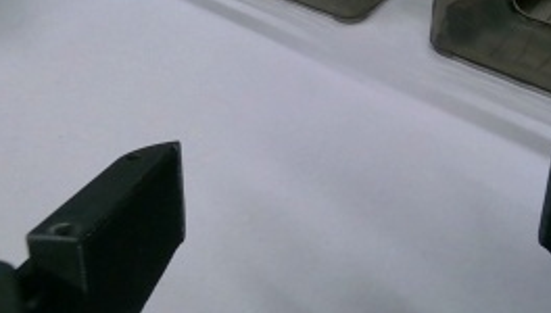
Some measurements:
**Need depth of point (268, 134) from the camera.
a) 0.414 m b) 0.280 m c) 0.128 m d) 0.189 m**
d

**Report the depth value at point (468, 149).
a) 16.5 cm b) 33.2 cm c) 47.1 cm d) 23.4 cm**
a

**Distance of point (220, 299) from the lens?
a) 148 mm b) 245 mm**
a

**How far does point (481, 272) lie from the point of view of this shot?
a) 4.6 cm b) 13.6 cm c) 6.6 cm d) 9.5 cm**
b

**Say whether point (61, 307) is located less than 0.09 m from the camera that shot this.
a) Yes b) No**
a

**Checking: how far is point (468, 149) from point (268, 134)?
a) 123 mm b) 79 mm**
b

